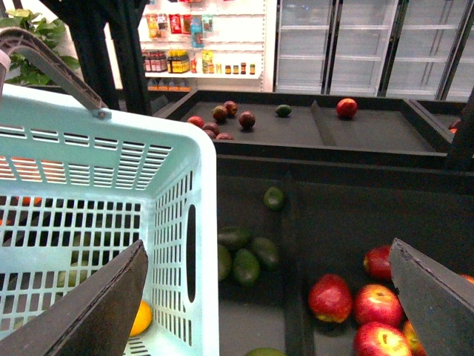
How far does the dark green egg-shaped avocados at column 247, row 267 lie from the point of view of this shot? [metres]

0.628 metres.

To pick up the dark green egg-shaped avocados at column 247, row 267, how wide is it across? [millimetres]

68 millimetres.

